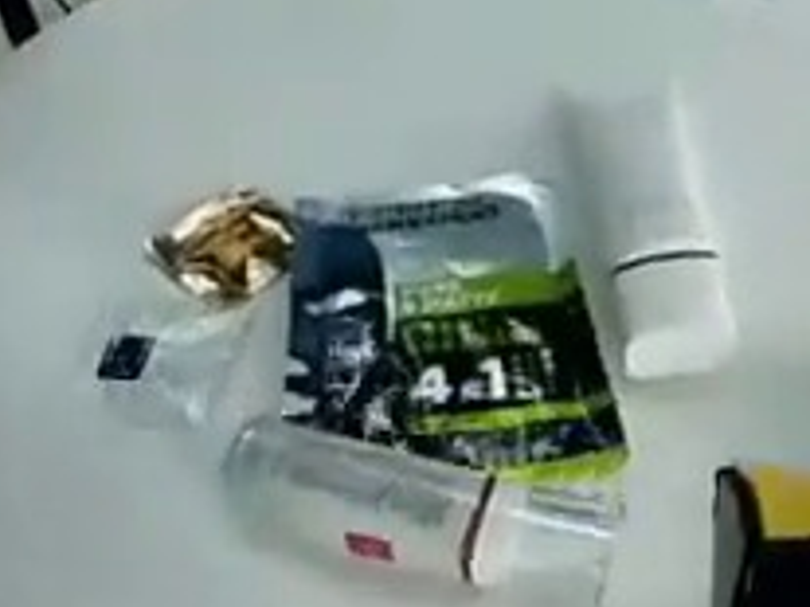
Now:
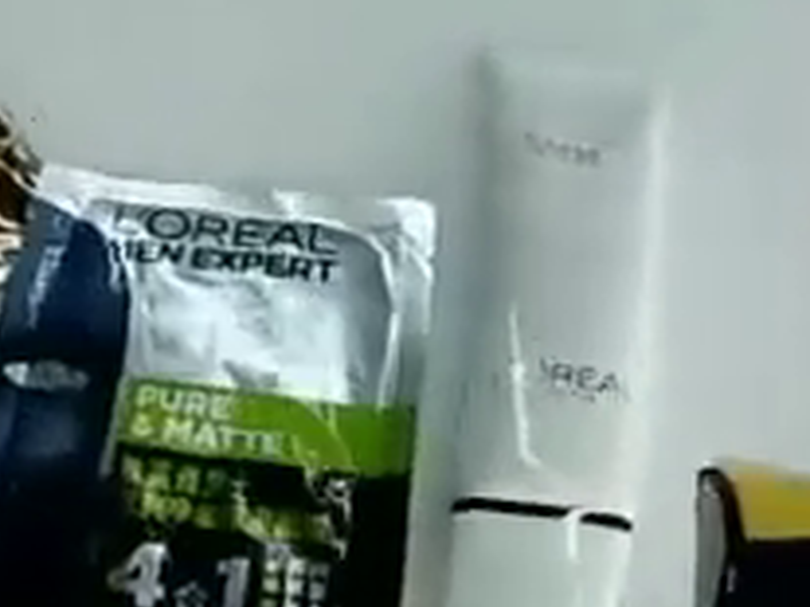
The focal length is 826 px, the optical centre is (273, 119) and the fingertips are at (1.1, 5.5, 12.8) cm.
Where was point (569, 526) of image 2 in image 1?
[681, 260]
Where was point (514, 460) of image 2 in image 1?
[637, 243]
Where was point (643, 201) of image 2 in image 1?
[675, 131]
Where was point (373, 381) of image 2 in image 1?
[544, 259]
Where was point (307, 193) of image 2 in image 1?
[468, 181]
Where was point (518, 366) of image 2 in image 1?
[623, 213]
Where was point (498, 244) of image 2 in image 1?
[593, 172]
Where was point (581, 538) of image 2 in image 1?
[690, 264]
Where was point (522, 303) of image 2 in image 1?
[616, 188]
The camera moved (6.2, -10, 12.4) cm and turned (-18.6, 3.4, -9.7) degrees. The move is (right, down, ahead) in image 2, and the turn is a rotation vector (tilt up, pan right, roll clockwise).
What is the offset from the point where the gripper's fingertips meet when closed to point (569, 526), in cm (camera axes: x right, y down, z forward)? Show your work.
Same point in image 1: (681, 260)
Lens distortion: significant, but it mostly cancels in the depth
Without the rotation = (681, 260) rotated by (18.6, -3.4, 9.7) degrees = (610, 51)
Disparity in y = 51 - 526 = -475 px
Pixels from centre = 51 - 119 = -68 px
Depth = (focal length * move down - pixels from centre * move ahead) / disparity = (826 * (-10) - (-68) * 12.4) / (-475) = (-8260 - (-843.2)) / (-475) = -7416.8 / (-475) = 15.6 cm
Right of the camera: about 6.5 cm
Down from the camera: about 8.9 cm
From the fingertips = (right, down, depth) - fingertips = (6.5, 8.9, 15.6) - (1.1, 5.5, 12.8) = (5.4, 3.4, 2.8) cm
Would the fingertips close on that exact spot? no
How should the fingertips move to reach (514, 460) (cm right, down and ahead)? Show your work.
Same point in image 1: (637, 243)
Lens distortion: significant, but it mostly cancels in the depth
Without the rotation = (637, 243) rotated by (18.6, -3.4, 9.7) degrees = (575, 28)
Disparity in y = 28 - 460 = -432 px
Pixels from centre = 28 - 119 = -91 px
Depth = (focal length * move down - pixels from centre * move ahead) / disparity = (826 * (-10) - (-91) * 12.4) / (-432) = (-8260 - (-1128.4)) / (-432) = -7131.6 / (-432) = 16.5 cm
Right of the camera: about 5.3 cm
Down from the camera: about 7.5 cm
From the fingertips = (right, down, depth) - fingertips = (5.3, 7.5, 16.5) - (1.1, 5.5, 12.8) = (4.2, 2.0, 3.7) cm
Would the fingertips close on that exact spot? no
